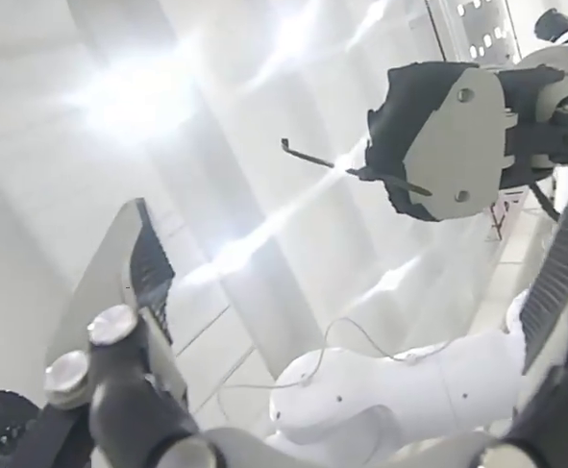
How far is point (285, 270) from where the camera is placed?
5.495 metres

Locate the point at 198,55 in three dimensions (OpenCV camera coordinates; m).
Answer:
(-1.013, -2.204, 5.159)

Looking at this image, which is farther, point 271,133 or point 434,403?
point 271,133

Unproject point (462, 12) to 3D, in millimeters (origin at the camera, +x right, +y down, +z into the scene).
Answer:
(2858, -3546, 6047)

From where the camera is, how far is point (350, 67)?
232.64 inches

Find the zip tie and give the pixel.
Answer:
[306,156]

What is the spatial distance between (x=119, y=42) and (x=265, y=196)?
2.402 m

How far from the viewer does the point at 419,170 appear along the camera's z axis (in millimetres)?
146

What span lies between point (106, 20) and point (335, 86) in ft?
9.488

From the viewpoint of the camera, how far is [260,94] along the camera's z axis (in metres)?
5.440

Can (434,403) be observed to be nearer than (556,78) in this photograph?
No

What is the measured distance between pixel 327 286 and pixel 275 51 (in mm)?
3187

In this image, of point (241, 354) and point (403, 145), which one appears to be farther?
point (241, 354)

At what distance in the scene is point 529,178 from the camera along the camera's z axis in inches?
6.19

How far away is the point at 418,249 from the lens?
625.6 cm

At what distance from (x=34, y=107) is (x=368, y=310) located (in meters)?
4.476

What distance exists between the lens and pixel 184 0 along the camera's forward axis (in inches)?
199.55

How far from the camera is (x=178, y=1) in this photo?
504.2cm
